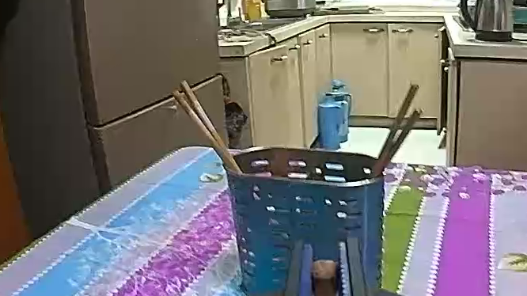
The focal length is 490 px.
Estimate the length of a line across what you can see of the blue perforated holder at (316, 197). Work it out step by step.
True size ≈ 14.2 cm
Edge pixels: (235, 223), (383, 211)
Size in the image = sqrt((383 - 235)^2 + (223 - 211)^2) = 148 px
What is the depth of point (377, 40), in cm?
320.1
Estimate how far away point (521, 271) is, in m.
0.50
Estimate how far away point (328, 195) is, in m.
0.42
